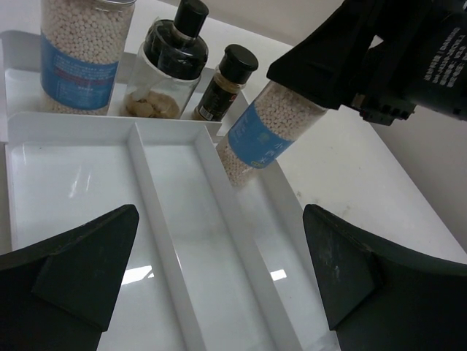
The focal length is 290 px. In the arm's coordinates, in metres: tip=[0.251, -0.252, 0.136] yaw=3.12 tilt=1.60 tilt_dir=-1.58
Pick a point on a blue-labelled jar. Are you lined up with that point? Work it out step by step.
Blue-labelled jar: at (264, 135)
Going straight down, the gripper lands at: (150, 287)
Offset right in the picture ≈ 0.060 m
Offset up in the picture ≈ 0.124 m
Picture right, in the arm's axes = (cos(yaw), sin(yaw)) = (cos(3.12), sin(3.12)) = (-1.000, 0.022)
Picture up, in the arm's axes = (-sin(yaw), cos(yaw)) = (-0.022, -1.000)
Move = offset right × picture right + offset up × picture up = 0.060 × (-1.000, 0.022) + 0.124 × (-0.022, -1.000) = (-0.063, -0.123) m
Goal = tip + move = (0.251, -0.252) + (-0.063, -0.123) = (0.188, -0.375) m
Distance to move = √((-0.063)² + (-0.123)²) = 0.138 m
Lined up (within 0.02 m)? 0.138 ≥ 0.02, so no
